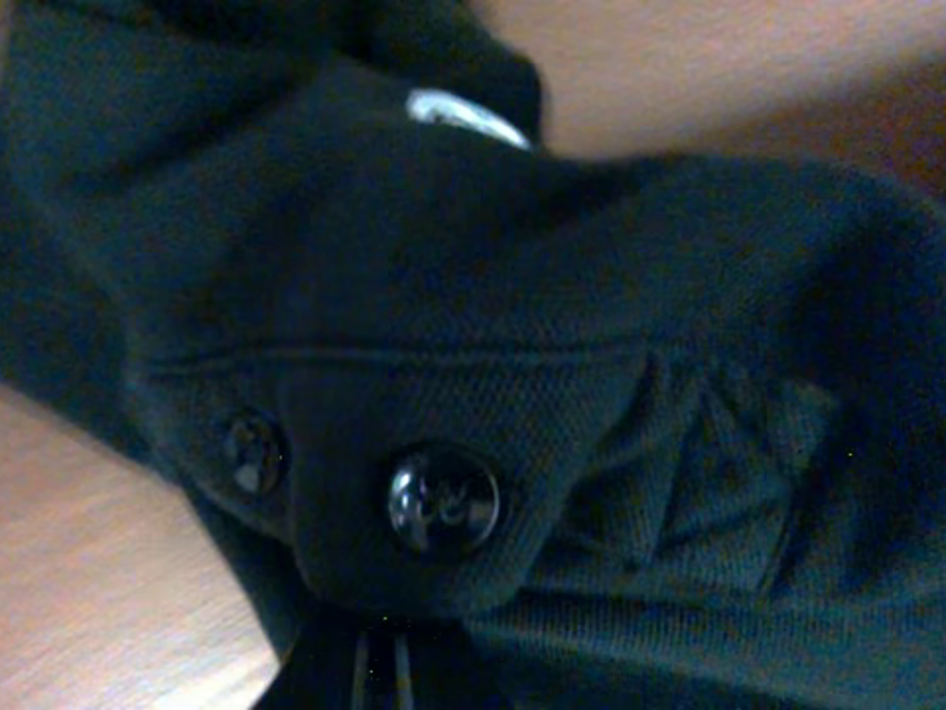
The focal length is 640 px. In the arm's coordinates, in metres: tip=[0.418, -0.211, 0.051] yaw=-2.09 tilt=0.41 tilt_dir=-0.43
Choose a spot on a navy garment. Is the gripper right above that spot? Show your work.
Navy garment: pixel (700, 332)
Going straight down, the gripper lands at: (396, 483)
Offset right in the picture: about 0.058 m
Offset up in the picture: about 0.037 m
Picture right, in the arm's axes = (cos(yaw), sin(yaw)) = (cos(-2.09), sin(-2.09)) = (-0.496, -0.868)
Picture up, in the arm's axes = (-sin(yaw), cos(yaw)) = (0.868, -0.496)
Move = offset right * picture right + offset up * picture up = 0.058 * (-0.496, -0.868) + 0.037 * (0.868, -0.496) = (0.003, -0.069) m
New position = tip + move = (0.418, -0.211) + (0.003, -0.069) = (0.421, -0.280) m
Distance to move = sqrt(0.003^2 + (-0.069)^2) = 0.069 m
Lined up (within 0.02 m)? 0.069 >= 0.02, so no
